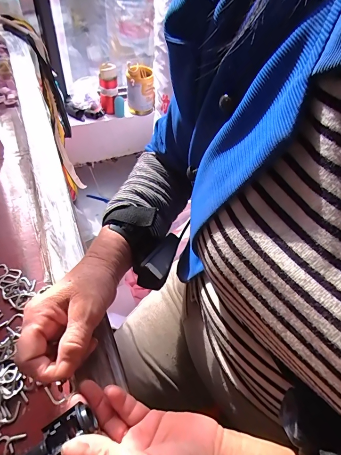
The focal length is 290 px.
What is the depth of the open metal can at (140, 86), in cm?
139.6
